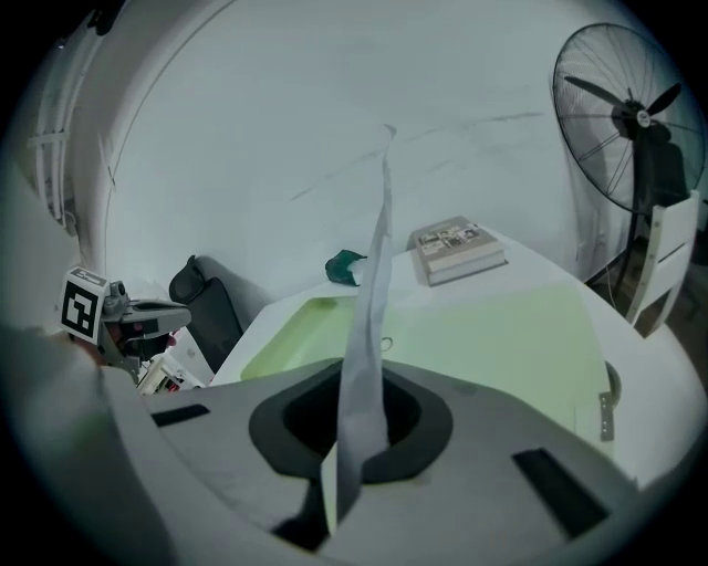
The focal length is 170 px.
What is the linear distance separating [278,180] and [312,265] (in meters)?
0.335

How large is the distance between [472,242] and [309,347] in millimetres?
433

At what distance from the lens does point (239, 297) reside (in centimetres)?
76.9

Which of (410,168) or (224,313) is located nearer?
(410,168)

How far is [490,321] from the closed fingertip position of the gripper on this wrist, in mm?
235

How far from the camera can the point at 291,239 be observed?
596 mm

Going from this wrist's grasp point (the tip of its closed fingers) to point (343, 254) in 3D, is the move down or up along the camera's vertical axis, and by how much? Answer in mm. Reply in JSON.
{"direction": "up", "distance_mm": 127}

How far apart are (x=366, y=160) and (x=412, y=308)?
0.451 m

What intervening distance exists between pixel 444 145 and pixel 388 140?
0.175m

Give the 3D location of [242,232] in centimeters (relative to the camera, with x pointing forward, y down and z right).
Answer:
(59.6, -19.2, -46.2)

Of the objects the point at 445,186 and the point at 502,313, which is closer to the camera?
the point at 502,313

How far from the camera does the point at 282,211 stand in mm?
547

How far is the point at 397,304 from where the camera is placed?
13.29 inches

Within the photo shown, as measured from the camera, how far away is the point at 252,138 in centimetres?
41.8

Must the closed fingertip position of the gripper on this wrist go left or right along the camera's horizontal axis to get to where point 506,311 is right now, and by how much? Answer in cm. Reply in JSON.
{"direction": "right", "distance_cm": 24.1}

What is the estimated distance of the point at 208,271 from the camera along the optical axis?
706 mm

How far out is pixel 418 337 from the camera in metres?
0.252

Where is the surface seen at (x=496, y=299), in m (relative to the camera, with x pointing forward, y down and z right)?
(0.231, 0.033, 0.236)

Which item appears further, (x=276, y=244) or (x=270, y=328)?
(x=276, y=244)

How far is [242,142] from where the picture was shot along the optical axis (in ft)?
1.384

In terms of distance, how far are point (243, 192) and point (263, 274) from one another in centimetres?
34.7

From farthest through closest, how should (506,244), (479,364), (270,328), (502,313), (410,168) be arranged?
1. (270,328)
2. (410,168)
3. (506,244)
4. (502,313)
5. (479,364)

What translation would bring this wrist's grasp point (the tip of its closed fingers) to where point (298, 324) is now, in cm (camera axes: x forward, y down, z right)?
(27.1, 5.4, -13.0)

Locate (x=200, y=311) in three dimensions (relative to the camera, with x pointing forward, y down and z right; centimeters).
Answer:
(67.9, 16.6, -80.7)

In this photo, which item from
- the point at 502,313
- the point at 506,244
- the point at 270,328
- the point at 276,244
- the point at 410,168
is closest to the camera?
the point at 502,313

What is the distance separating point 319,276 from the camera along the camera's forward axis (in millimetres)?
663

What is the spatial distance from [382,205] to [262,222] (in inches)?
17.52
